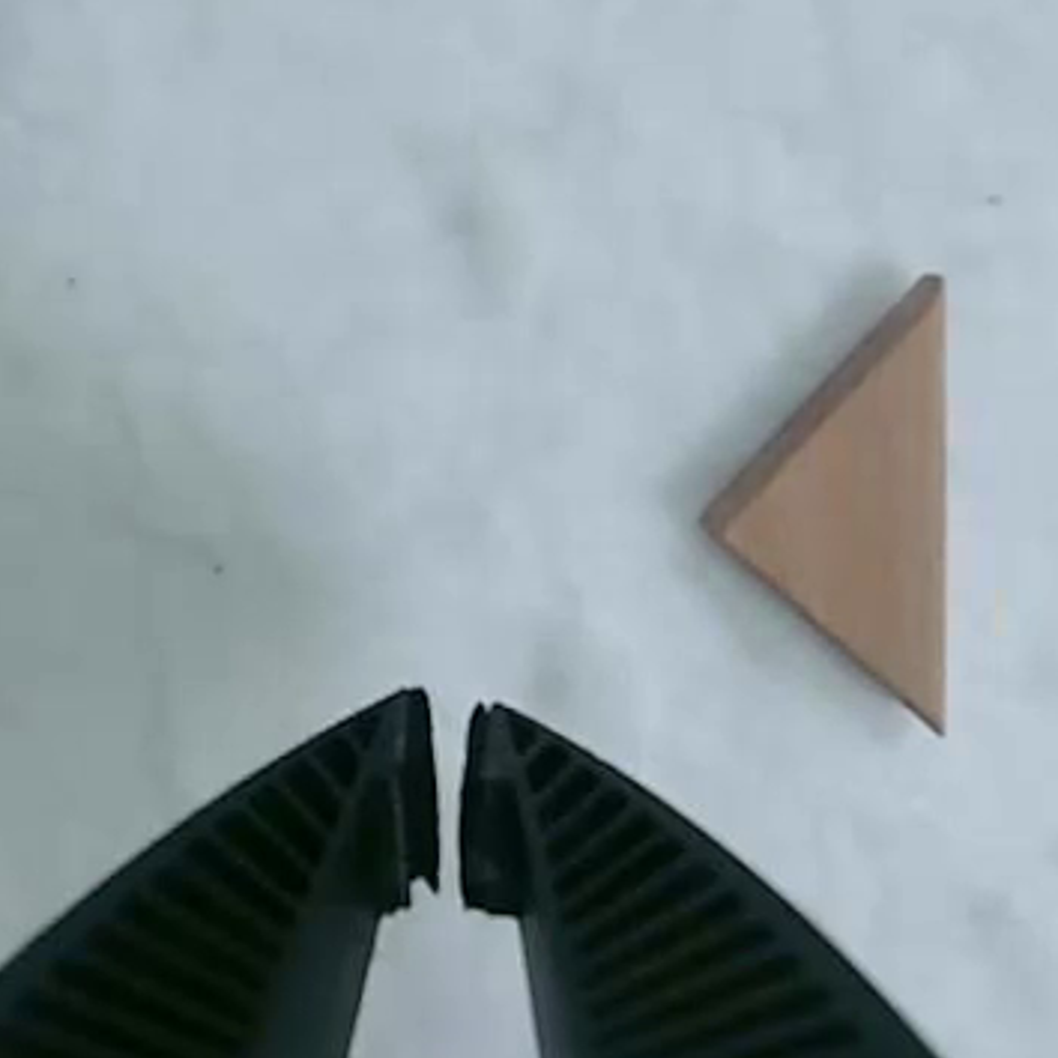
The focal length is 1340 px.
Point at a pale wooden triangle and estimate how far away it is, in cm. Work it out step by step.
Location: (859, 506)
Opposite edges: (712, 503), (945, 503)
Size in the image = 945 - 712 = 233 px
Actual size ≈ 2.4 cm
Depth = focal length × actual size / size in the image = 1340 × 2.4 / 233 = 13.8 cm
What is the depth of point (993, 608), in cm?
14.7
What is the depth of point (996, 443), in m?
0.14
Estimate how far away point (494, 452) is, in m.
0.15
